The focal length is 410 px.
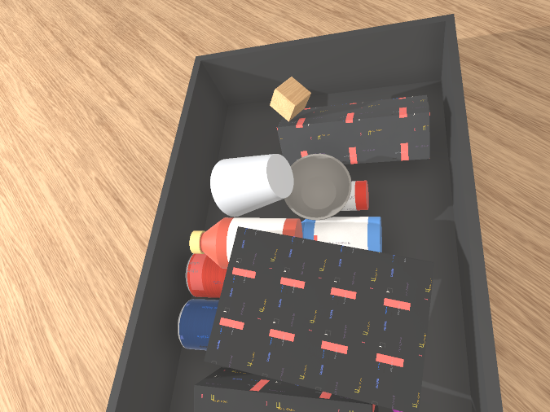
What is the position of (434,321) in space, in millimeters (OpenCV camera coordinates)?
(197, 143, 506)

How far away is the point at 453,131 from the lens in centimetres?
52.0

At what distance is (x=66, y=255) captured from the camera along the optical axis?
2.408 feet

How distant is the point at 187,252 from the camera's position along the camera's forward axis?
614 millimetres

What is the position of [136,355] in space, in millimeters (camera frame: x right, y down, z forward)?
(-167, 179, 493)

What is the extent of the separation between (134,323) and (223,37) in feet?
2.070

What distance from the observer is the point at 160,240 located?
1.801 ft

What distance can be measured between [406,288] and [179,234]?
0.327 meters

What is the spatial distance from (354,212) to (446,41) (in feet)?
0.882

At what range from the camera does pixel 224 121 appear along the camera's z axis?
755mm

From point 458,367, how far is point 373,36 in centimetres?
45.8

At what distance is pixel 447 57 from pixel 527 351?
380 millimetres

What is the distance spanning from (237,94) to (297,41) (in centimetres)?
16.3

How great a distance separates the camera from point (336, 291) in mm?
431

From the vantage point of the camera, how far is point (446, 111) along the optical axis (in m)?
0.601

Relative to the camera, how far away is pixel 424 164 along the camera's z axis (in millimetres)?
601

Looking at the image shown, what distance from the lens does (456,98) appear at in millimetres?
499

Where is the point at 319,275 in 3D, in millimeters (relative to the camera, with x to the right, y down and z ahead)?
(48, 75, 438)
